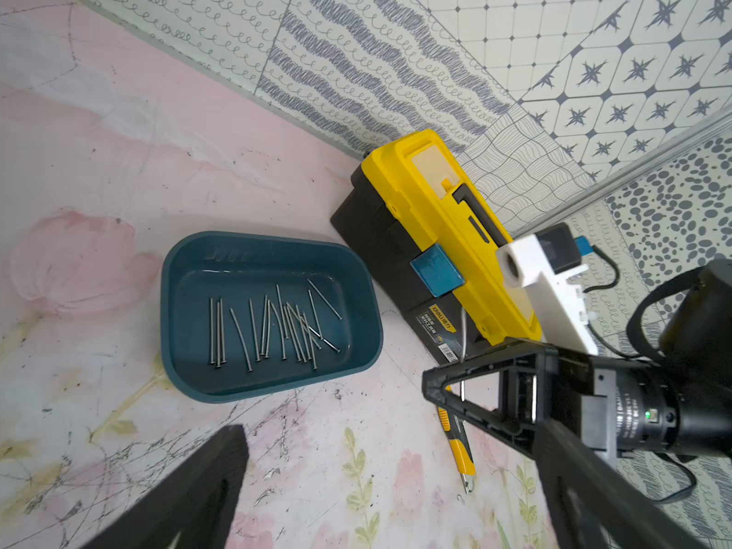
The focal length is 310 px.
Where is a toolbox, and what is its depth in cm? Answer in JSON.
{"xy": [416, 222], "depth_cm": 41.9}
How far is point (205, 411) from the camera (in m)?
0.318
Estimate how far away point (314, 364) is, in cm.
40.3
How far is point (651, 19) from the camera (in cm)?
51.0
